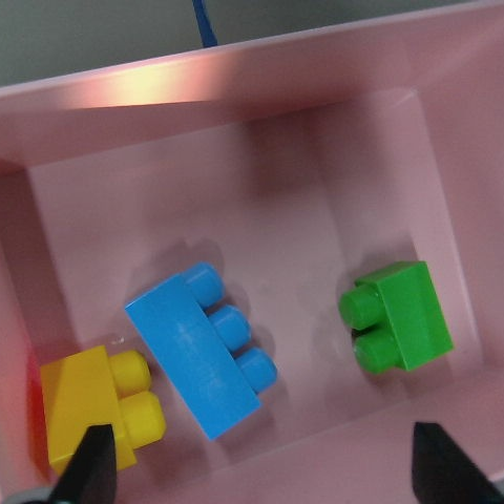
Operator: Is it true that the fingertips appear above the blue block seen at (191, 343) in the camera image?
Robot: No.
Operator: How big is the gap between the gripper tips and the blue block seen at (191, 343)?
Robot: The gap is 0.128 metres.
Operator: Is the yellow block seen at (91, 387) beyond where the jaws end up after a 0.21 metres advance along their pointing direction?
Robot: No.
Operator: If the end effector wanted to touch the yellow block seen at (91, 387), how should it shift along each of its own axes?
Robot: It's 0.092 metres left, 0.033 metres down and 0.115 metres forward.
